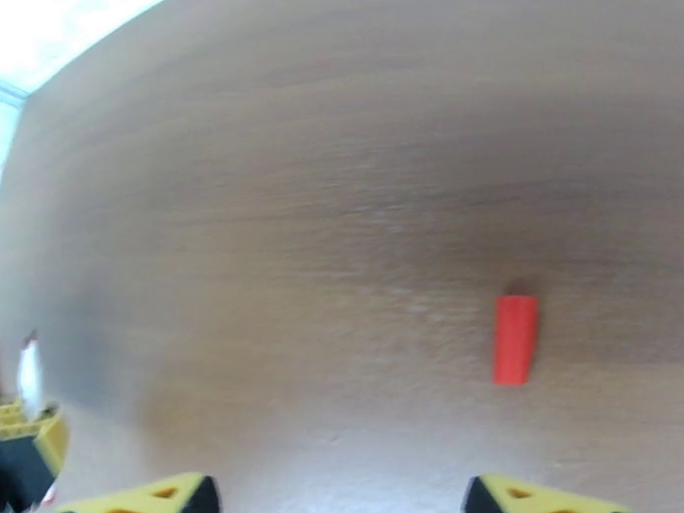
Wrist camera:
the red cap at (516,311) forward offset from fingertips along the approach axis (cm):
9
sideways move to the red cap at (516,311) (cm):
right 7
